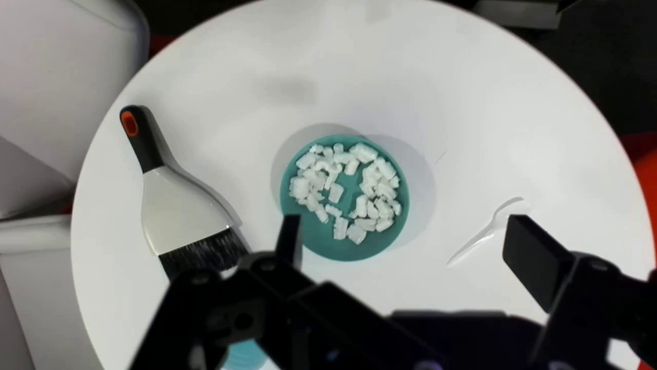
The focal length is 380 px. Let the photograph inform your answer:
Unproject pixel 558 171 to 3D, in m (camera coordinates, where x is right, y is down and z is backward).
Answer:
(0.312, -0.020, -0.519)

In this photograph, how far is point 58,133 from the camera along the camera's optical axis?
0.947 meters

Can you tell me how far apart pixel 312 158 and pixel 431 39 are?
224 mm

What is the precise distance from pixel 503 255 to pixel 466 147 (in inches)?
15.29

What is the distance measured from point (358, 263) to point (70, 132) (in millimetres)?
822

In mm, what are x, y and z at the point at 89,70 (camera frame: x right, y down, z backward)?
(-578, -276, -902)

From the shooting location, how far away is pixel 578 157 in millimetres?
512

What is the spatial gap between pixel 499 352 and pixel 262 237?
527mm

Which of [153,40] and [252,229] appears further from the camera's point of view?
[153,40]

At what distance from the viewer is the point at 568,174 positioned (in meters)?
0.519

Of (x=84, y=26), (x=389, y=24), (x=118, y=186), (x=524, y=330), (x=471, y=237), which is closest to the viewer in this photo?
(x=524, y=330)

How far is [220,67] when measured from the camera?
536 mm

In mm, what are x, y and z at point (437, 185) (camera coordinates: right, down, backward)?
(151, -1, -537)

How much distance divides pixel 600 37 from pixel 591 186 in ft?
2.981

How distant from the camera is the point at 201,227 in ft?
1.870

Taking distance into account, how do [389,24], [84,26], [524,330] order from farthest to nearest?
[84,26]
[389,24]
[524,330]

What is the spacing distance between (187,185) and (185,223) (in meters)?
0.059

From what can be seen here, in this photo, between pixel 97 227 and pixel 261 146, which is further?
pixel 97 227

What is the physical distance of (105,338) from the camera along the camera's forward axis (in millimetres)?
683

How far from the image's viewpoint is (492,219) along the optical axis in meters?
0.542

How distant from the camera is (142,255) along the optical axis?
63.3cm

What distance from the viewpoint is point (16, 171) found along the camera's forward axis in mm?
933

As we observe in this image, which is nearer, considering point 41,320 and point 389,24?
point 389,24
